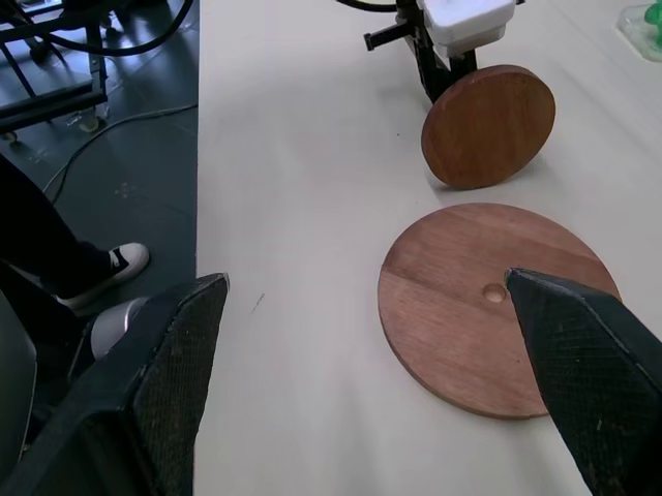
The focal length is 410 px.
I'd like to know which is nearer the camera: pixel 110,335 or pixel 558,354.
Pixel 558,354.

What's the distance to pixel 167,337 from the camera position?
About 67 mm.

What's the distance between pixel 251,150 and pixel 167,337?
About 311 mm.

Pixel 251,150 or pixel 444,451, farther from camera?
Pixel 251,150.

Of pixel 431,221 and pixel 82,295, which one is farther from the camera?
Pixel 82,295.

